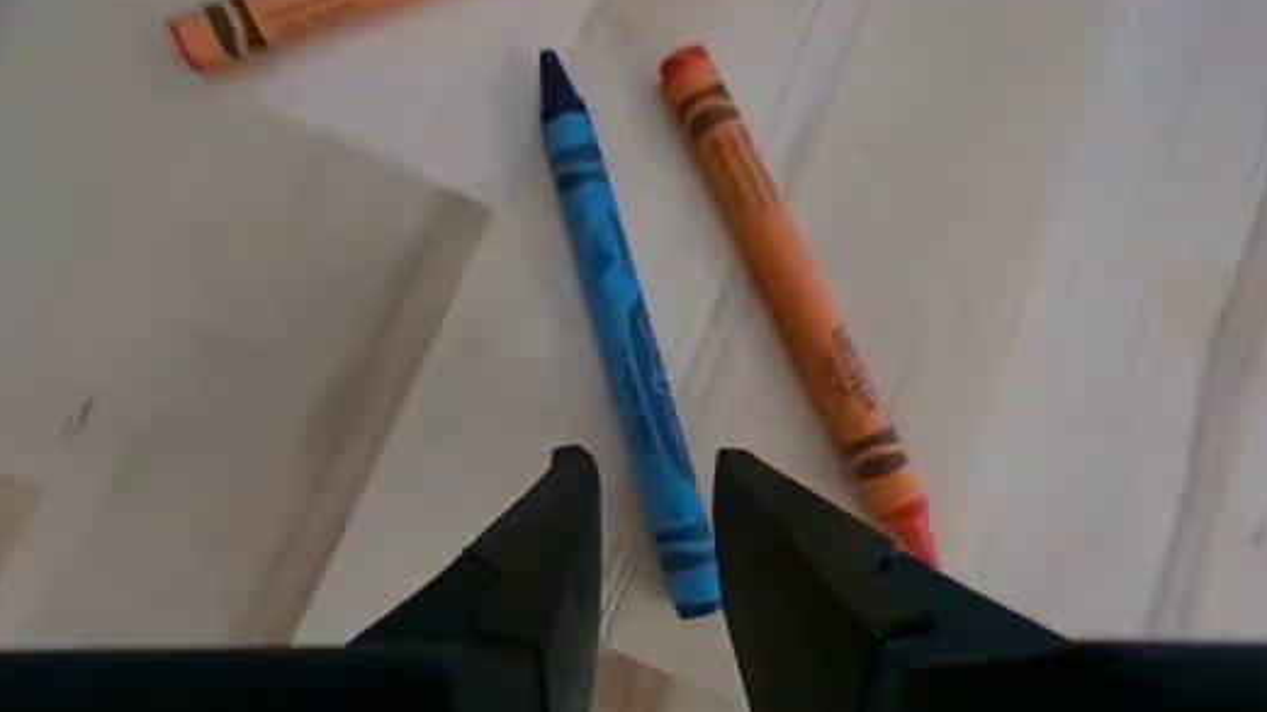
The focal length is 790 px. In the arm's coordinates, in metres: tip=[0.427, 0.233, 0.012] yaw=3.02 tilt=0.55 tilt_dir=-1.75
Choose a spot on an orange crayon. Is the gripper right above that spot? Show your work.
Orange crayon: at (798, 302)
Where the gripper would land: (663, 481)
Gap right in the picture ≈ 0.022 m
Gap up in the picture ≈ 0.029 m
Picture right, in the arm's axes = (cos(yaw), sin(yaw)) = (cos(3.02), sin(3.02)) = (-0.993, 0.121)
Picture up, in the arm's axes = (-sin(yaw), cos(yaw)) = (-0.121, -0.993)
Move = gap right × picture right + gap up × picture up = 0.022 × (-0.993, 0.121) + 0.029 × (-0.121, -0.993) = (-0.025, -0.026) m
New position = tip + move = (0.427, 0.233) + (-0.025, -0.026) = (0.402, 0.207) m
Length of the move = √((-0.025)² + (-0.026)²) = 0.036 m
Lined up (within 0.02 m)? 0.036 ≥ 0.02, so no
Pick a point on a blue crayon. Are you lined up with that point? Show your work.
Blue crayon: at (628, 348)
Where the gripper would land: (663, 481)
Gap right in the picture ≈ -0.006 m
Gap up in the picture ≈ 0.020 m
Picture right, in the arm's axes = (cos(yaw), sin(yaw)) = (cos(3.02), sin(3.02)) = (-0.993, 0.121)
Picture up, in the arm's axes = (-sin(yaw), cos(yaw)) = (-0.121, -0.993)
Move = gap right × picture right + gap up × picture up = -0.006 × (-0.993, 0.121) + 0.020 × (-0.121, -0.993) = (0.004, -0.021) m
New position = tip + move = (0.427, 0.233) + (0.004, -0.021) = (0.431, 0.212) m
Length of the move = √(0.004² + (-0.021)²) = 0.021 m
Lined up (within 0.02 m)? 0.021 ≥ 0.02, so no
